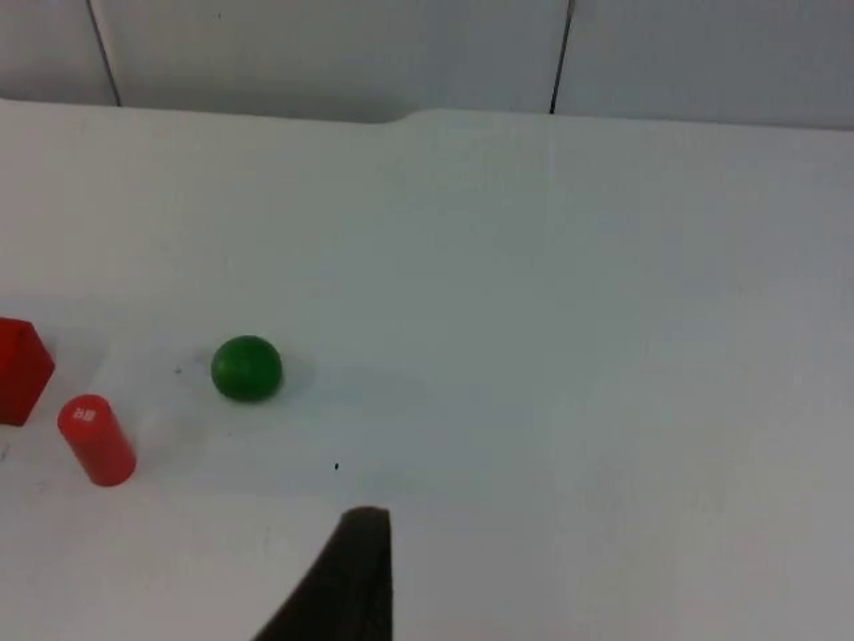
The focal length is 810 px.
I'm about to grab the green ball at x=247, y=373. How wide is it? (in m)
0.043 m
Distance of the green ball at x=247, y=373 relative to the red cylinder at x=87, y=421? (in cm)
9.7 cm
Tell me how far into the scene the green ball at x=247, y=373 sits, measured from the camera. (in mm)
507 mm
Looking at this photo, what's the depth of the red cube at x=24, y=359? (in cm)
50.4 cm
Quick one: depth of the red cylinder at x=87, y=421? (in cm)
45.0 cm
